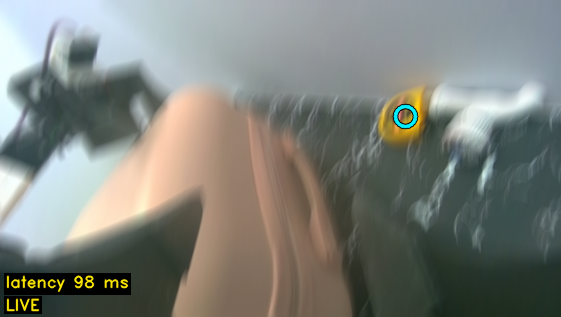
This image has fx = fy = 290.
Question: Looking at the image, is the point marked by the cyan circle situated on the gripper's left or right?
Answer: right

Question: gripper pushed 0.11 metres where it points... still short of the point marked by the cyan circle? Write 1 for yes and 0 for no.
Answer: 1

